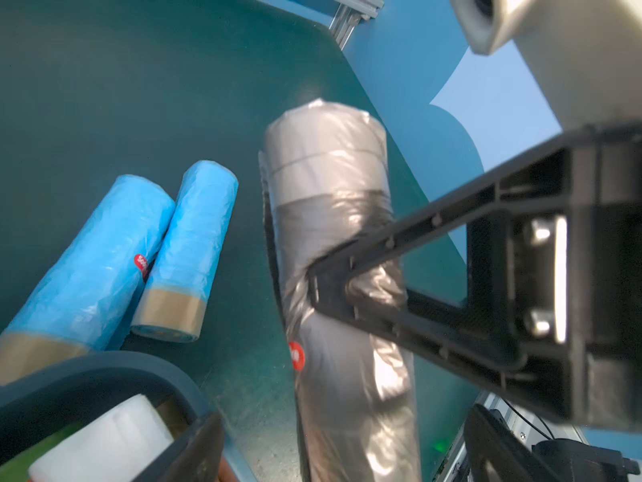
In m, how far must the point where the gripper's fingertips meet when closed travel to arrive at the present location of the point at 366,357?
0.021

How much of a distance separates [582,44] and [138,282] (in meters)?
0.255

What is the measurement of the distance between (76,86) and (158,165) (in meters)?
0.093

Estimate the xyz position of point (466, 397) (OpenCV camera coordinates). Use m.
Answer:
(0.206, 0.206, 0.354)

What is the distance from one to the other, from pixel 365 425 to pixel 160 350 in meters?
0.190

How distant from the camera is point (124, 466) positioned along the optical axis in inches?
4.69

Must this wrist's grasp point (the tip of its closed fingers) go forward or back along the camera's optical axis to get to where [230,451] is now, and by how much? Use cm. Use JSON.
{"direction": "forward", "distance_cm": 5.8}

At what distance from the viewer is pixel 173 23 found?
0.372 metres

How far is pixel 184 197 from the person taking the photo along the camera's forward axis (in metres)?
0.244

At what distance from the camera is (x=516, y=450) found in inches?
2.42

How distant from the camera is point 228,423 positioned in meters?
0.215

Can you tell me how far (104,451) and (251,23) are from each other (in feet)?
1.749

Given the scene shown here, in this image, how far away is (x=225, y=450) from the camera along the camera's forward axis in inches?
5.83

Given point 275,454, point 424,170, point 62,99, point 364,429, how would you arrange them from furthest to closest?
point 424,170 > point 62,99 > point 275,454 > point 364,429

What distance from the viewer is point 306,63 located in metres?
0.499

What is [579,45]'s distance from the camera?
0.227 feet

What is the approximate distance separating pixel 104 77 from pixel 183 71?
82mm

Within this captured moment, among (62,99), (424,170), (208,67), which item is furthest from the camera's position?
(424,170)

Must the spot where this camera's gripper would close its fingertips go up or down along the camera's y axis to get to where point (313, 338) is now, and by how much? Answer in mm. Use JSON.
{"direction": "up", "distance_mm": 24}

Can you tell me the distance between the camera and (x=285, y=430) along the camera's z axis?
232 millimetres

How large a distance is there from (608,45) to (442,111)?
0.461 m

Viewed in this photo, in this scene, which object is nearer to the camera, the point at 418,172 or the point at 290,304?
the point at 290,304

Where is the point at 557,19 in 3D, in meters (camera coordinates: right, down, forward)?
(0.064, -0.056, 0.071)

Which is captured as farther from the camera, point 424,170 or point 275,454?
point 424,170

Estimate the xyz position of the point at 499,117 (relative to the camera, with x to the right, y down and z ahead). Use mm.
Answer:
(280, -181, 413)

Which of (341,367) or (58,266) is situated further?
(58,266)

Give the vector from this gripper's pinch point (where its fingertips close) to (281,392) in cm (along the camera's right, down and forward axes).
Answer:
(-4.3, 7.4, 15.1)
